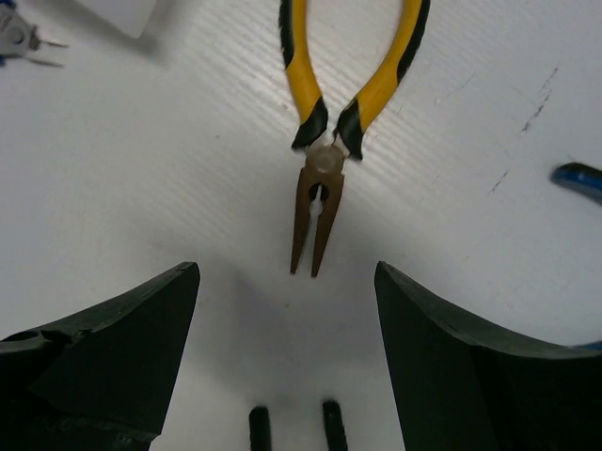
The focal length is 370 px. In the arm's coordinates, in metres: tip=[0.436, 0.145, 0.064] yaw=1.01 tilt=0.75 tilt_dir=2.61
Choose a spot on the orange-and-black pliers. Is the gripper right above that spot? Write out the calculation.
Orange-and-black pliers: at (323, 171)
Spot straight below the gripper: (292, 249)
Offset right in the image: about 0.015 m
Offset up in the image: about 0.041 m
Image right, in the arm's axes = (cos(yaw), sin(yaw)) = (cos(1.01), sin(1.01)) = (0.532, 0.847)
Image up, in the arm's axes = (-sin(yaw), cos(yaw)) = (-0.847, 0.532)
Move = offset right * image right + offset up * image up = 0.015 * (0.532, 0.847) + 0.041 * (-0.847, 0.532) = (-0.027, 0.035) m
Goal = tip + move = (0.436, 0.145) + (-0.027, 0.035) = (0.409, 0.180) m
Length of the move = sqrt((-0.027)^2 + 0.035^2) = 0.044 m
Lined up (within 0.02 m)? 0.044 >= 0.02, so no
